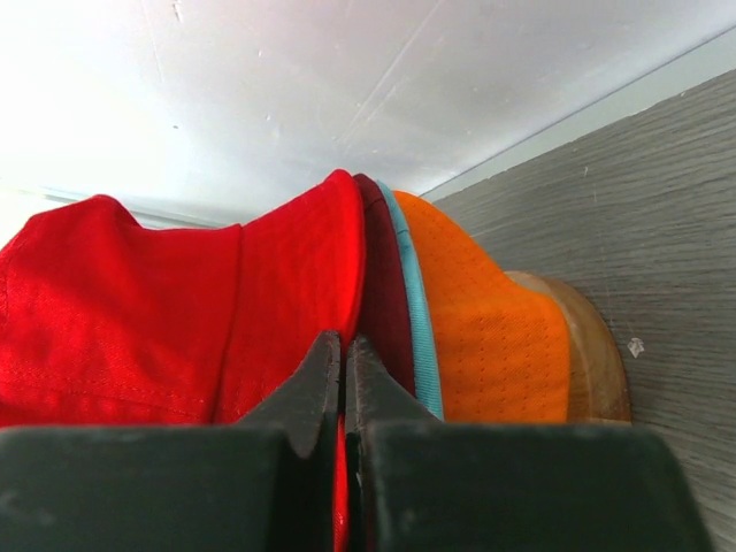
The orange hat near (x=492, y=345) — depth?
Around 0.159 m.
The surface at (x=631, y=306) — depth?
Roughly 0.210 m from the viewpoint.
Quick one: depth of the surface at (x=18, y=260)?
Approximately 0.161 m.
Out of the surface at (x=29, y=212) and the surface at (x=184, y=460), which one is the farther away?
It's the surface at (x=29, y=212).
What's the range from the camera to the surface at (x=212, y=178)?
Around 0.591 m.
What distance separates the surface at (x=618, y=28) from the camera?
I'd estimate 0.220 m.
